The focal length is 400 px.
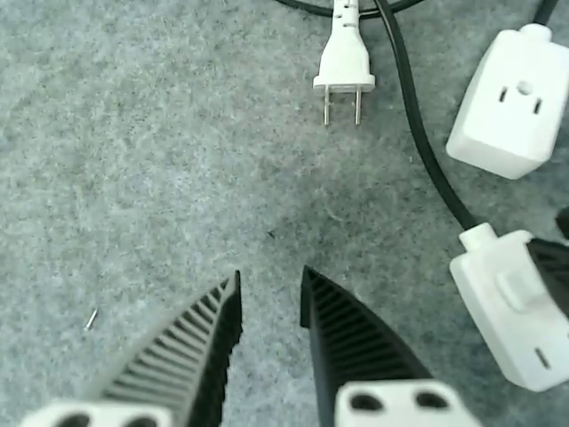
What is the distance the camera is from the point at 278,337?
0.136 meters

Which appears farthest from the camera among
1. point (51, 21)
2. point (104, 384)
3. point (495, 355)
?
point (51, 21)

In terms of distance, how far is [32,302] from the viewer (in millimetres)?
143

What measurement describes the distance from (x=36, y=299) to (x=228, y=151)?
0.085m

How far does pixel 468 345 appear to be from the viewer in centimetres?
13.3

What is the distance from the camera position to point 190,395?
74 mm

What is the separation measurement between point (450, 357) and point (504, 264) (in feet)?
0.118

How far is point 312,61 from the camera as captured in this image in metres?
0.138

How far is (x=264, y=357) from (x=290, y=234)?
42 mm

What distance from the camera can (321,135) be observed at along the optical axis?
0.139 m

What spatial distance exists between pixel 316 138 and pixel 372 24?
42 millimetres

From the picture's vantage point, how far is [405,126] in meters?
0.137

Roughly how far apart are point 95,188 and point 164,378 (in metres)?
0.087

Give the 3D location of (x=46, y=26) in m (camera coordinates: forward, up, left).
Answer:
(0.145, 0.065, 0.082)

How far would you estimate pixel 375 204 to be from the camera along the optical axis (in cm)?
13.7

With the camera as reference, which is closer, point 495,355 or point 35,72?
point 495,355

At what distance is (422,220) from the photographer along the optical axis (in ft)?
0.447

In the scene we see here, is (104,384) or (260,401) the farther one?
(260,401)

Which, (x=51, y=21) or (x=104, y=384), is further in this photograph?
(x=51, y=21)

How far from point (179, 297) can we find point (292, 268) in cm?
4.0

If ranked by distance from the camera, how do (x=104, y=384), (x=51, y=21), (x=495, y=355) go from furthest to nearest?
(x=51, y=21), (x=495, y=355), (x=104, y=384)

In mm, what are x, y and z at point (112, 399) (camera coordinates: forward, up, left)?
(72, -34, 29)

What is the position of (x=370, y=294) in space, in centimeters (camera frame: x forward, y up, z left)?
(13.6, -2.8, -3.2)
